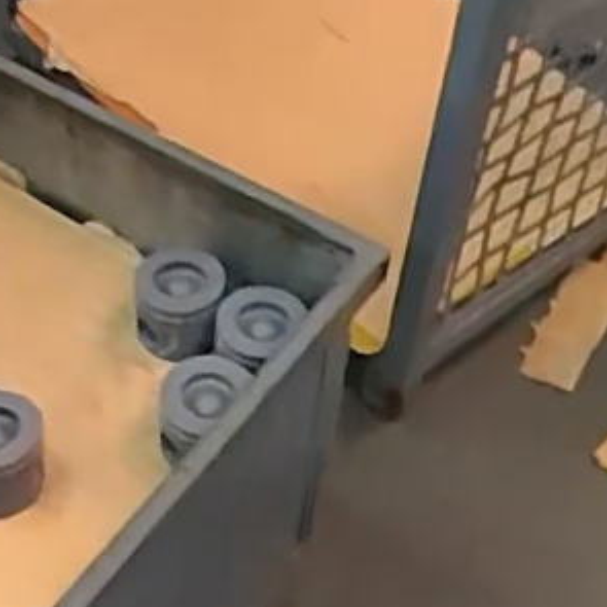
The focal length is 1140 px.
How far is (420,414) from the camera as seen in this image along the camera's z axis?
1824 millimetres

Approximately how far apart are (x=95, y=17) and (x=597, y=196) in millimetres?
1023

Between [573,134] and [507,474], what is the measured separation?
526mm

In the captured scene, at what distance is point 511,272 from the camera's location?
5.747 ft

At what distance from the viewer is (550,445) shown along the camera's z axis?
5.967 ft

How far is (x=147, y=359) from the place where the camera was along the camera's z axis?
3.774 ft

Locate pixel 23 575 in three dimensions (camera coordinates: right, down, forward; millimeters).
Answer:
(-238, 231, 954)

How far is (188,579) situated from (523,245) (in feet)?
2.992

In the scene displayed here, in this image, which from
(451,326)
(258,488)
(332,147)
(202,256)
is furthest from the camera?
(332,147)

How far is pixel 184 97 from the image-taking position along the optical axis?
86.37 inches

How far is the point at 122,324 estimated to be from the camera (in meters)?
1.174

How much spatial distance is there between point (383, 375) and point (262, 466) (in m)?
0.701

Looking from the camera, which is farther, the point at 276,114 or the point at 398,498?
the point at 276,114

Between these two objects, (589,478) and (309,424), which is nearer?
(309,424)

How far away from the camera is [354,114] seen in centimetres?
216.0

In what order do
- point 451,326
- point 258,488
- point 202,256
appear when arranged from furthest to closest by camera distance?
point 451,326 → point 202,256 → point 258,488

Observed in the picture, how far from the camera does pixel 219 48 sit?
223.9cm

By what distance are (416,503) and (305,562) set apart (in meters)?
0.220

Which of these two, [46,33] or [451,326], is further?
[46,33]

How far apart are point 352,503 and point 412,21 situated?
99.0 cm

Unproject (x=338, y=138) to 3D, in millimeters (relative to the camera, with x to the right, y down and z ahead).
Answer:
(64, -303, 2151)

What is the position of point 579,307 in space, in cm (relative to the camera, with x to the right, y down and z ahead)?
(47.7, 0.8, 200.6)

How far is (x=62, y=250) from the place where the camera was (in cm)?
124.7
